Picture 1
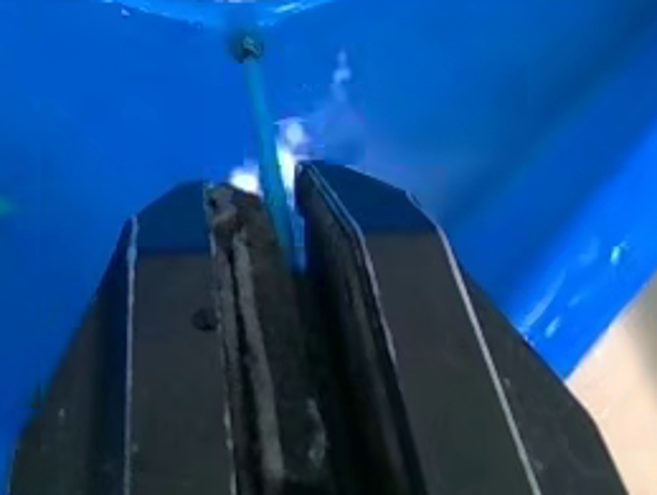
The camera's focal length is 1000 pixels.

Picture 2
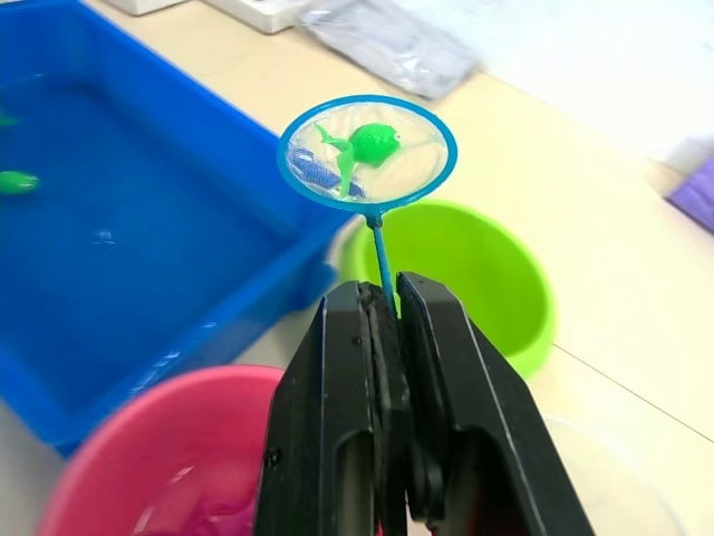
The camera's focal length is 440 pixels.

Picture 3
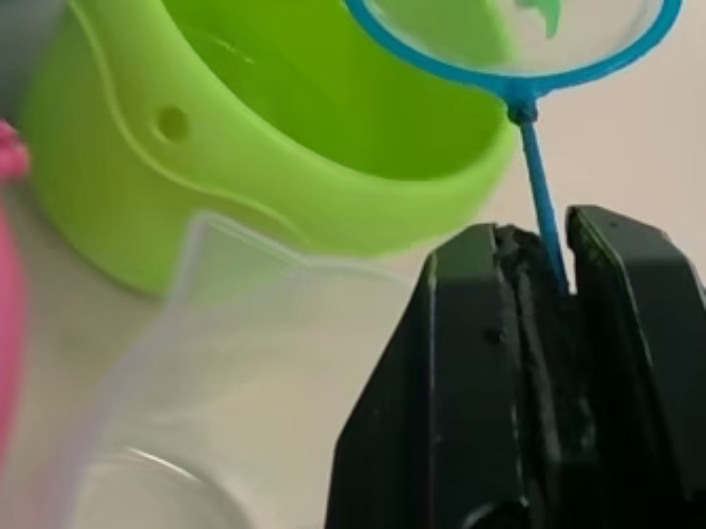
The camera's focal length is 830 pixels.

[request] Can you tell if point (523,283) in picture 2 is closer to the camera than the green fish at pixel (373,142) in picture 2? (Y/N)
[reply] N.
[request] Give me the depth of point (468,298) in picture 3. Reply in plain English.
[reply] Point (468,298) in picture 3 sits about 7.2cm away.
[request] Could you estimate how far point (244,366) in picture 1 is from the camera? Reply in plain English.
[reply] 6.8cm from the camera.
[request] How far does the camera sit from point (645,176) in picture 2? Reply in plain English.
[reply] Approximately 58.1cm.
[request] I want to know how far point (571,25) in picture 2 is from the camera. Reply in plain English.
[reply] It's 59.7cm away.
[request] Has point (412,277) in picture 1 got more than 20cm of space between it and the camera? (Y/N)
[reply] N.
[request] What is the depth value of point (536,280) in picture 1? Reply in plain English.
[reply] I'd estimate 11.4cm.
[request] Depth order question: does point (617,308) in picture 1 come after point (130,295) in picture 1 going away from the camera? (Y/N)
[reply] Y.
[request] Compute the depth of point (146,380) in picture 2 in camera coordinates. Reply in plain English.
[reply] 16.9cm or so.
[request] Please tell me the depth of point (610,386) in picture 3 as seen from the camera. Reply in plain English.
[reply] Around 6.4cm.
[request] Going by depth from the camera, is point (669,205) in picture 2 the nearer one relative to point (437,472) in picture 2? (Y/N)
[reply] N.
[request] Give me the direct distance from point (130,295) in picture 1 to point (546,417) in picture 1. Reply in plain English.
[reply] approx 2.8cm
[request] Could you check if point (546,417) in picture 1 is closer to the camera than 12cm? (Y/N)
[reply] Y.
